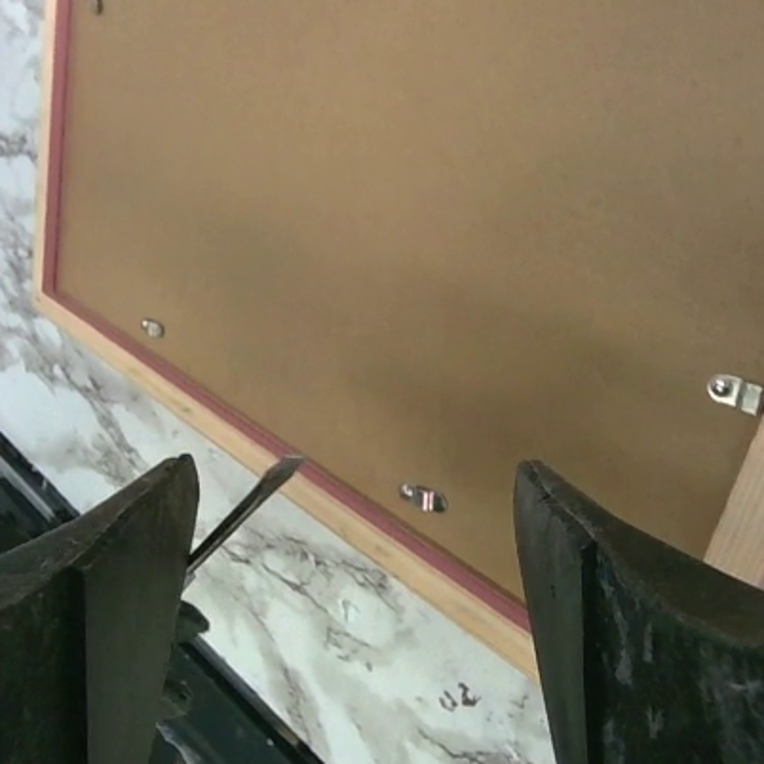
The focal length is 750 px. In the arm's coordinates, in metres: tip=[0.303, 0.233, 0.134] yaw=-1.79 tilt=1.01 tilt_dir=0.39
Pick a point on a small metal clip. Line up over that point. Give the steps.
Small metal clip: at (736, 392)
Spot straight below the gripper: (608, 412)
Gap right in the picture ≈ 0.037 m
Gap up in the picture ≈ 0.008 m
Picture right, in the arm's axes = (cos(yaw), sin(yaw)) = (cos(-1.79), sin(-1.79)) = (-0.217, -0.976)
Picture up, in the arm's axes = (-sin(yaw), cos(yaw)) = (0.976, -0.217)
Move = gap right × picture right + gap up × picture up = 0.037 × (-0.217, -0.976) + 0.008 × (0.976, -0.217) = (0.000, -0.038) m
New position = tip + move = (0.303, 0.233) + (0.000, -0.038) = (0.303, 0.195) m
Length of the move = √(0.000² + (-0.038)²) = 0.038 m
Lined up before the move (within 0.02 m)? 0.038 ≥ 0.02, so no
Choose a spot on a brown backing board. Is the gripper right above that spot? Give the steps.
Brown backing board: at (111, 177)
Spot straight below the gripper: (608, 412)
Gap right in the picture ≈ -0.289 m
Gap up in the picture ≈ 0.106 m
Picture right, in the arm's axes = (cos(yaw), sin(yaw)) = (cos(-1.79), sin(-1.79)) = (-0.217, -0.976)
Picture up, in the arm's axes = (-sin(yaw), cos(yaw)) = (0.976, -0.217)
Move = gap right × picture right + gap up × picture up = -0.289 × (-0.217, -0.976) + 0.106 × (0.976, -0.217) = (0.166, 0.259) m
New position = tip + move = (0.303, 0.233) + (0.166, 0.259) = (0.469, 0.492) m
Length of the move = √(0.166² + 0.259²) = 0.308 m
Lined up (within 0.02 m)? 0.308 ≥ 0.02, so no
